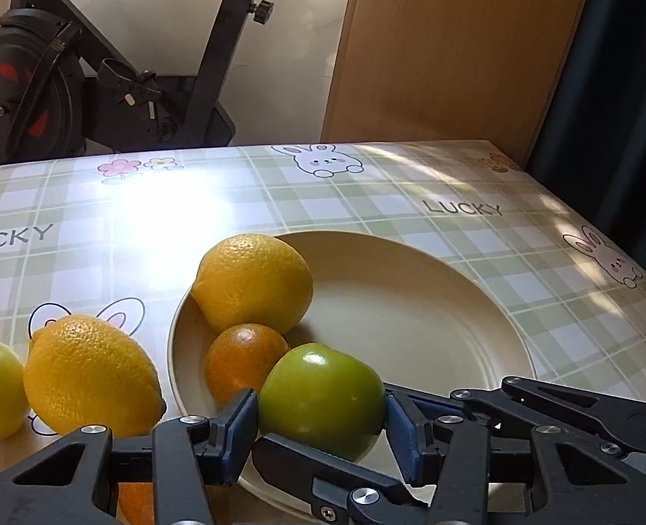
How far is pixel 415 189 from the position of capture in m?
0.430

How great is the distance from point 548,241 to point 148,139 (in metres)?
0.942

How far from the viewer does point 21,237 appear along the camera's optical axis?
0.283 meters

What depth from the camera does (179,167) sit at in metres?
0.396

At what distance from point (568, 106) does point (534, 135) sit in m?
0.076

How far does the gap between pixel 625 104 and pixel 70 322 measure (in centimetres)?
63.3

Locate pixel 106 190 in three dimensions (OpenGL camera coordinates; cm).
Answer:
(-18.3, 6.3, -34.9)

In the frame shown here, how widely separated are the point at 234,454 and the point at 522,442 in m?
0.071

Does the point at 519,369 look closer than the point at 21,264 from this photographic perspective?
Yes

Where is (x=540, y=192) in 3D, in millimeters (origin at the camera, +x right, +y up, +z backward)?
(265, 88, -500)

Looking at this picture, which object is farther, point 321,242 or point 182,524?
point 321,242

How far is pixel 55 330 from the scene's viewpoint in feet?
0.531

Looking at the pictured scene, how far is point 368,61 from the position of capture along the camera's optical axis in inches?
22.79

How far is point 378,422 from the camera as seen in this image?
139 mm

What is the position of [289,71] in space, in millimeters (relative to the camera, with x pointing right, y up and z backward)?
(-98, 575, -1272)

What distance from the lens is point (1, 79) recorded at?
35.35 inches

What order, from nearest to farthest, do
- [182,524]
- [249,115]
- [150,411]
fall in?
[182,524] < [150,411] < [249,115]

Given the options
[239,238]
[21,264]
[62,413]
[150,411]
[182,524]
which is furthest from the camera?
[21,264]

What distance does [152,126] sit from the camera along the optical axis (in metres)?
0.993

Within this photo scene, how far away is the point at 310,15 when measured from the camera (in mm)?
1180

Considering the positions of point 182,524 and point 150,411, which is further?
point 150,411

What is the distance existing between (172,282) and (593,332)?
0.313m

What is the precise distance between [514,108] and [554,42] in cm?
12.0
